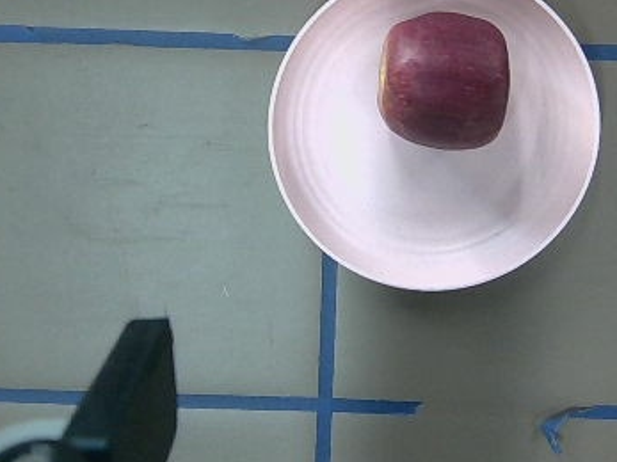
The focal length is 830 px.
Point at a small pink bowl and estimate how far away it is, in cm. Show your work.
Pixel: (420, 219)
Opposite edges: (316, 243), (550, 9)
Span in pixels = sqrt((550 - 316)^2 + (243 - 9)^2) = 331 px
Actual span: about 19.6 cm
Distance = focal length * actual span / span in pixels = 830 * 19.6 / 331 = 49.1 cm
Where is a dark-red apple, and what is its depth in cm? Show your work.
Pixel: (443, 73)
Opposite edges: (444, 13), (444, 148)
Span in pixels = 148 - 13 = 135 px
Actual span: about 7.3 cm
Distance = focal length * actual span / span in pixels = 830 * 7.3 / 135 = 44.9 cm
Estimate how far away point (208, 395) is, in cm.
54.8
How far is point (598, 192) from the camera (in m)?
0.53
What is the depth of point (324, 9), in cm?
47.9
